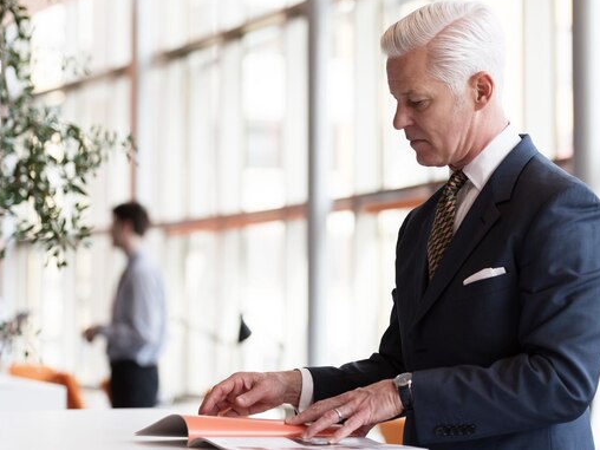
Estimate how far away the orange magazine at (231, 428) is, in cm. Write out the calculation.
Edge pixels: (146, 426), (302, 432)
Actual size ≈ 25.0 cm
Size in the image = √((302 - 146)² + (432 - 426)²) = 156 px
Focal length ≈ 1190 px
Depth = focal length × actual size / size in the image = 1190 × 25.0 / 156 = 190.7 cm
